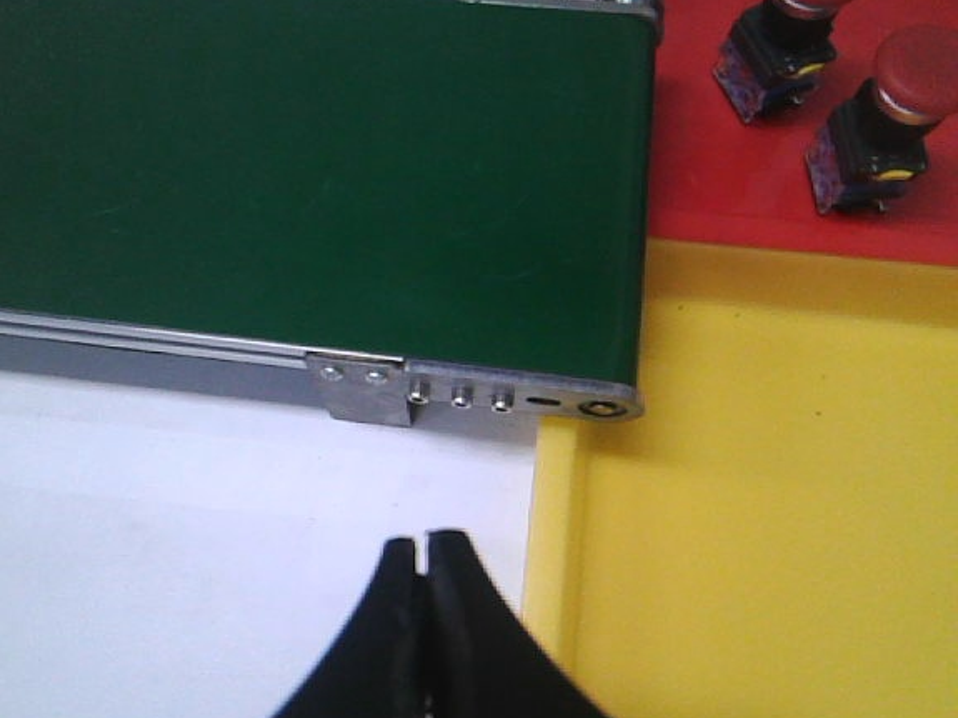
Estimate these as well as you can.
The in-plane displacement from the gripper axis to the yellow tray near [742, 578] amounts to 116 millimetres right and 108 millimetres down.
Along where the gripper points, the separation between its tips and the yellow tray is 165 millimetres.
